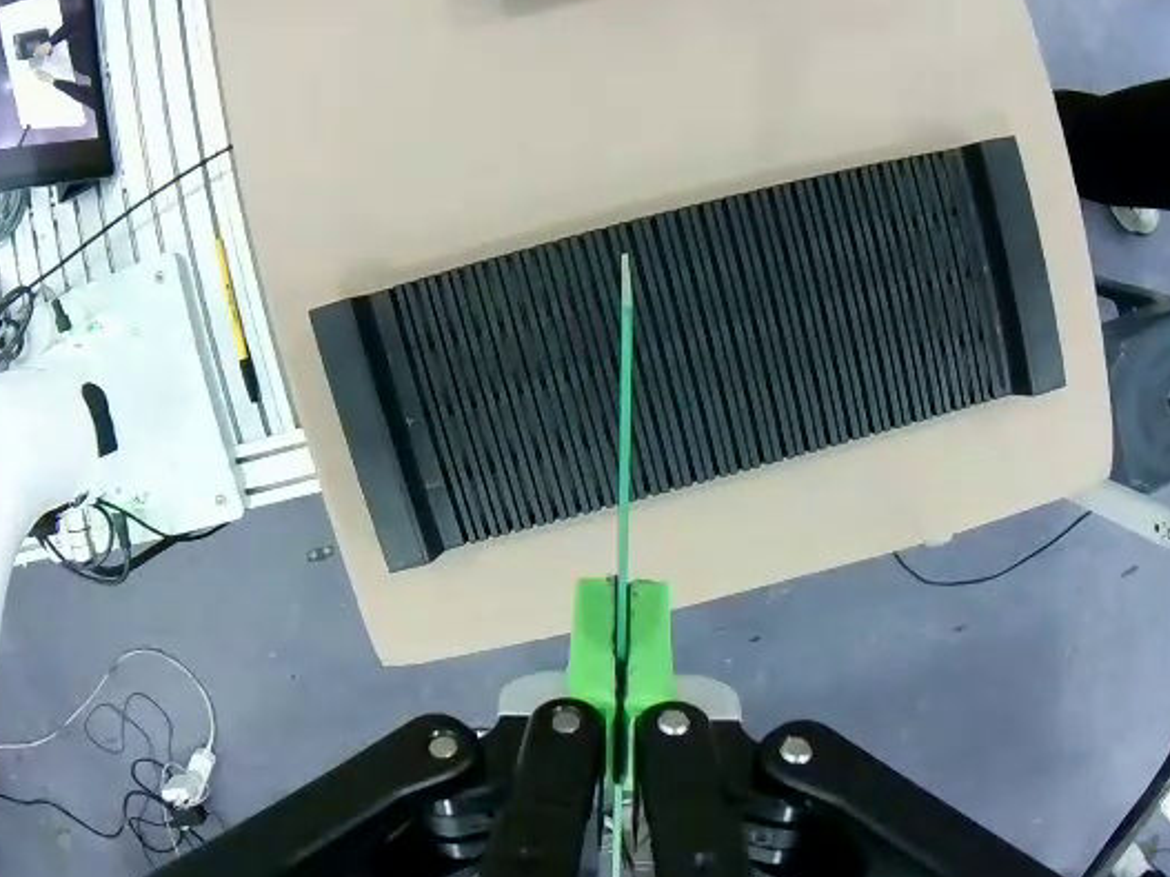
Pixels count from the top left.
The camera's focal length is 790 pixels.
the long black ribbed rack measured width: 0.17 m
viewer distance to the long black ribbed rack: 0.51 m
